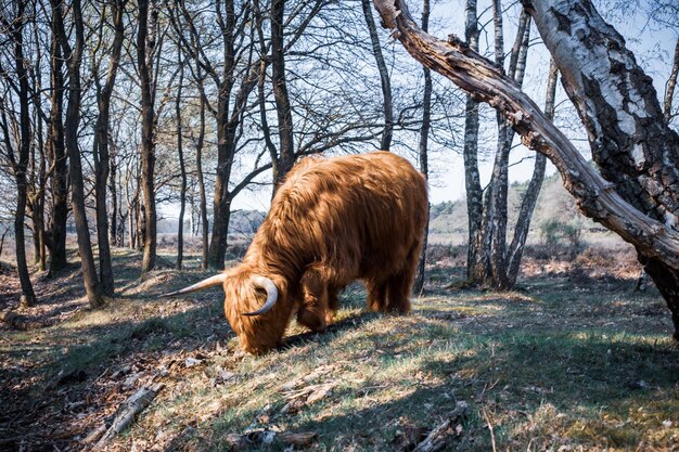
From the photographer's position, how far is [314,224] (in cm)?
728

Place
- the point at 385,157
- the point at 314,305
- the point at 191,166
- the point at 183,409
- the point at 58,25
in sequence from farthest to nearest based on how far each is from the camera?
the point at 191,166 → the point at 58,25 → the point at 385,157 → the point at 314,305 → the point at 183,409

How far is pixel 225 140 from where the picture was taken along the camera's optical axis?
19.4 m

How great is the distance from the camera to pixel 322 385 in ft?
17.7

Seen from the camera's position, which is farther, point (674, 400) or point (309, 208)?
point (309, 208)

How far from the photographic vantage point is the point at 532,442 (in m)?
3.54

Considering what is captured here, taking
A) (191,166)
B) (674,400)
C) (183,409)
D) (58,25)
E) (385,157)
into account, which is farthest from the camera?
(191,166)

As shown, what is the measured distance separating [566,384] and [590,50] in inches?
99.7

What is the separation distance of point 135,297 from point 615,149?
12.3 m

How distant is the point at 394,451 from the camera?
3.88 metres

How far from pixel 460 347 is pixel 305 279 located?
2341 millimetres

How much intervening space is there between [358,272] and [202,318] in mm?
3761

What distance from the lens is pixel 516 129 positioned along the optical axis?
4172mm

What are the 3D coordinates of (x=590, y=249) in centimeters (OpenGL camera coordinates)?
(1110, -106, -2566)

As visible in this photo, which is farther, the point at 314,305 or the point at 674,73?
the point at 674,73

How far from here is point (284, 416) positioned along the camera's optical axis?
16.4ft

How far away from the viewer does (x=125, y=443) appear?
18.8 ft

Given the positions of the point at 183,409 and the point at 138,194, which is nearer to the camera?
the point at 183,409

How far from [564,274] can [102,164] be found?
51.8 feet

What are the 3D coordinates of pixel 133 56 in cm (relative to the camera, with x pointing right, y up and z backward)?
(-802, 660, -2264)

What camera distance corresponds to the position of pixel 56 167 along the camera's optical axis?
22.3 metres

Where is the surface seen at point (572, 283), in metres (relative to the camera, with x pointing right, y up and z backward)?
(7.37, -1.82, -18.38)

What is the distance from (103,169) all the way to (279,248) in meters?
10.7
